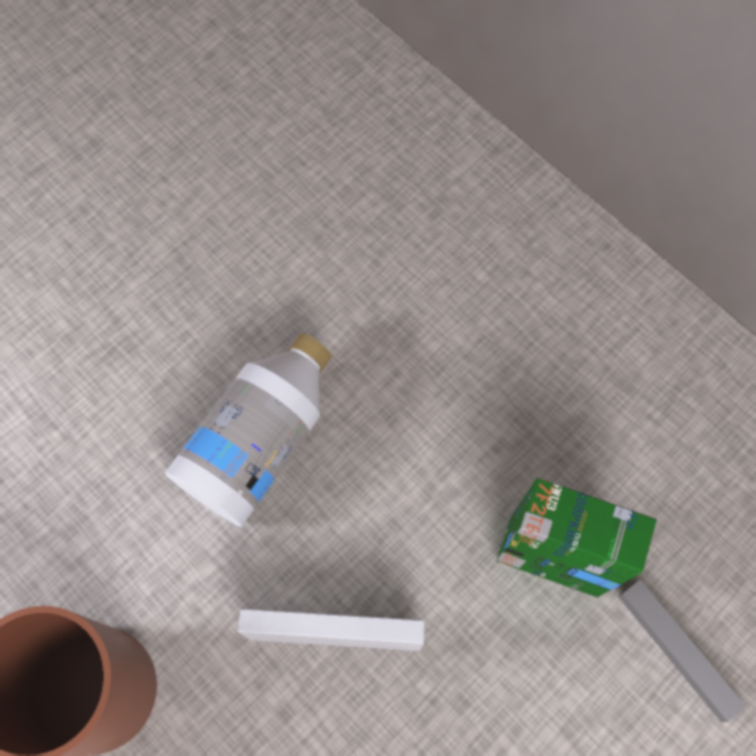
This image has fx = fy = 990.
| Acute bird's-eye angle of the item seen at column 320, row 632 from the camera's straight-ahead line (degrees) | 87 degrees |
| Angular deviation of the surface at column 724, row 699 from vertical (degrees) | 90 degrees |
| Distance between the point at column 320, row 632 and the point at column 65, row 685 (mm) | 195 mm |
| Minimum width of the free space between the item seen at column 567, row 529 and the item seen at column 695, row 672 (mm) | 14 mm |
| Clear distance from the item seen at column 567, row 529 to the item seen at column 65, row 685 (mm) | 258 mm |
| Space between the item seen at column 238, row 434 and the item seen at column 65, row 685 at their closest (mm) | 106 mm |
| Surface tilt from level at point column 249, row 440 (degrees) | 17 degrees |
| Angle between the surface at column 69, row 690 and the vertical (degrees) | 90 degrees |
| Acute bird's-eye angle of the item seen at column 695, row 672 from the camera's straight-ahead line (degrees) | 38 degrees |
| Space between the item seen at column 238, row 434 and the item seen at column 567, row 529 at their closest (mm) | 159 mm |
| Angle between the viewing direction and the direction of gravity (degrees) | 19 degrees |
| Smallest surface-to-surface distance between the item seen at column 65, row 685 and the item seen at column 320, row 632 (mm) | 70 mm |
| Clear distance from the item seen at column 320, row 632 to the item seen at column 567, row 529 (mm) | 75 mm |
